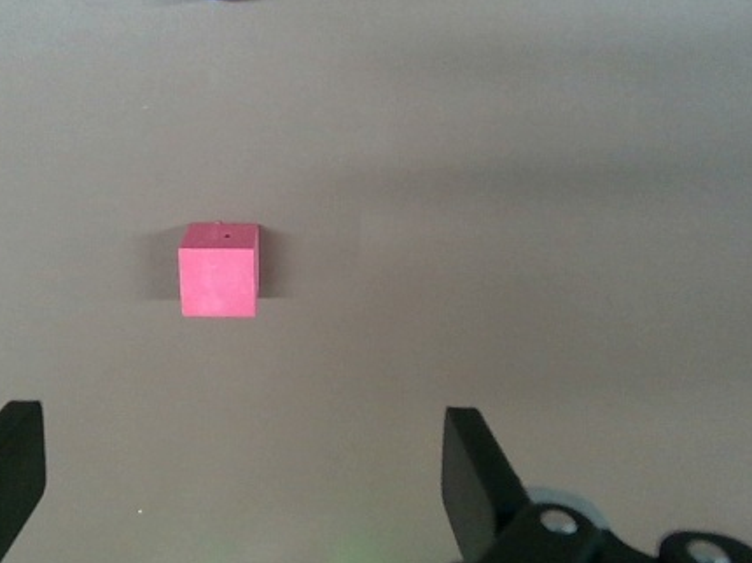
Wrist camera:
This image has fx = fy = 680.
Is the measured width of the pinkish-red cube at <217, 252> below 0.1 meters?
1. No
2. Yes

2. Yes

pick left or right: which way must the pinkish-red cube at <217, 252> move to be horizontally centred in the image?
1. right
2. left

1. right

